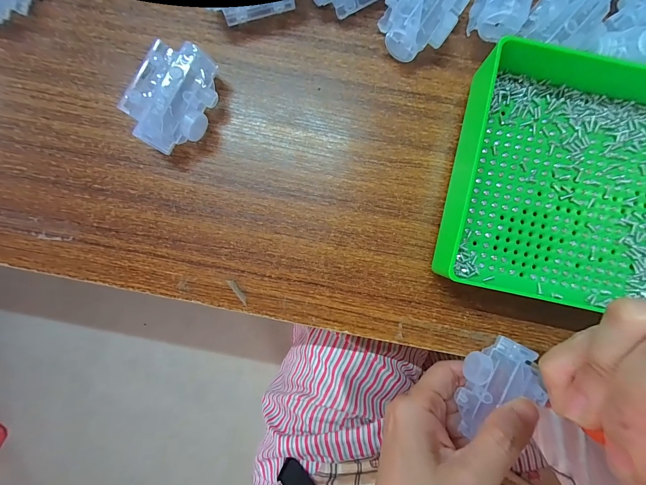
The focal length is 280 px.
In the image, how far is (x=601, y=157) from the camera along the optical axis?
0.190m

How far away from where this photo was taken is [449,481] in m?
0.153

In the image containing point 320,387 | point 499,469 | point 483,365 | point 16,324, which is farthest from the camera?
point 16,324

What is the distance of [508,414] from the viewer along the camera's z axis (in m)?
0.167

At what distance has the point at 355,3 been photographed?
0.201 m

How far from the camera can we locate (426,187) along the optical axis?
0.674 ft

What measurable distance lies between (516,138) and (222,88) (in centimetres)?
21.1

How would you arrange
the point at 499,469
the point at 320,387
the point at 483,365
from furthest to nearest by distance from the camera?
the point at 320,387 > the point at 483,365 > the point at 499,469

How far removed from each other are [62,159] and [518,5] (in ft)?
1.049

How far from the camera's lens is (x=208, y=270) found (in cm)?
20.3

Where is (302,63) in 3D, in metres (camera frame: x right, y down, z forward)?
(-0.015, -0.130, 0.204)

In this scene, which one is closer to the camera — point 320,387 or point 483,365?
point 483,365

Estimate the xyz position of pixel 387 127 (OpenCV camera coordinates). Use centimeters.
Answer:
(4.7, -8.4, 20.4)

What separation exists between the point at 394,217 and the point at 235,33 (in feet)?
0.583

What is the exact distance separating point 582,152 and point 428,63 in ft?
0.400

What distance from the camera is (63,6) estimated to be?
0.204 metres

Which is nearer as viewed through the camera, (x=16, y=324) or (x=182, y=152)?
(x=182, y=152)

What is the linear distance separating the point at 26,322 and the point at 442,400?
45.14 inches

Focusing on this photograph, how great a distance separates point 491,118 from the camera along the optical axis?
193 millimetres

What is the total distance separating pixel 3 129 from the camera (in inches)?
7.99

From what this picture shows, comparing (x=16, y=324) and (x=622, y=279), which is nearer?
(x=622, y=279)

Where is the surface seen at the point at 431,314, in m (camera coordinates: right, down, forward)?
(0.079, 0.053, 0.204)
